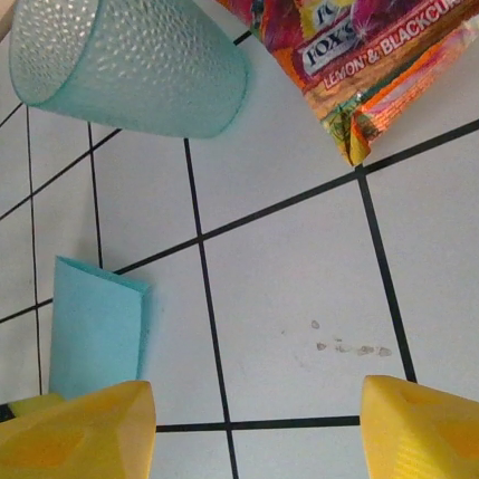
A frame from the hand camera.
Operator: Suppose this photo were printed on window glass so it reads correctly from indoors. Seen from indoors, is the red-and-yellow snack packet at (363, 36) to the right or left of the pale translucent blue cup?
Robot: Right
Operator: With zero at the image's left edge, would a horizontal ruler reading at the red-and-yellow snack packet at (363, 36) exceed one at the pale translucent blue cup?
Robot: Yes
